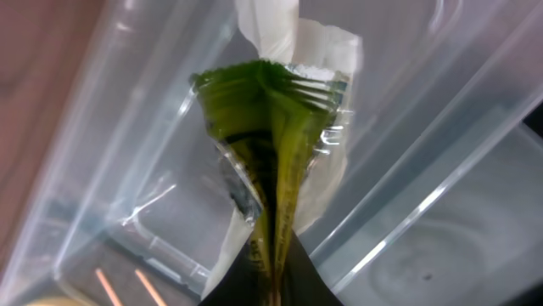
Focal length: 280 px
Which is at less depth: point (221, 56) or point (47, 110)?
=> point (221, 56)
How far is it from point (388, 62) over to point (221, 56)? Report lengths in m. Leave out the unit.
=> 0.113
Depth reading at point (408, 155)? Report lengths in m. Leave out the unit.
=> 0.196
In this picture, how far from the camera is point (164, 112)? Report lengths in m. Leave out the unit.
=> 0.209
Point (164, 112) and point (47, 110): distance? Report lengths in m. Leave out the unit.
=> 0.105
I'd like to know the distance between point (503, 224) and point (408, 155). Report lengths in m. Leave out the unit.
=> 0.088
